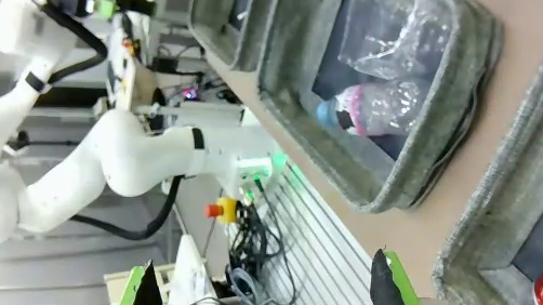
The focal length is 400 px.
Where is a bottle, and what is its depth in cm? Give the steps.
Pixel: (375, 107)
Opposite edges: (370, 82), (377, 136)
Size in the image = sqrt((377 - 370)^2 + (136 - 82)^2) = 54 px
True size ≈ 5.7 cm
Distance from the camera = focal length * true size / size in the image = 400 * 5.7 / 54 = 42.2 cm
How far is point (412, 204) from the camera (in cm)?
39.5
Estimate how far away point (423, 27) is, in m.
0.35
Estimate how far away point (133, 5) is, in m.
0.59
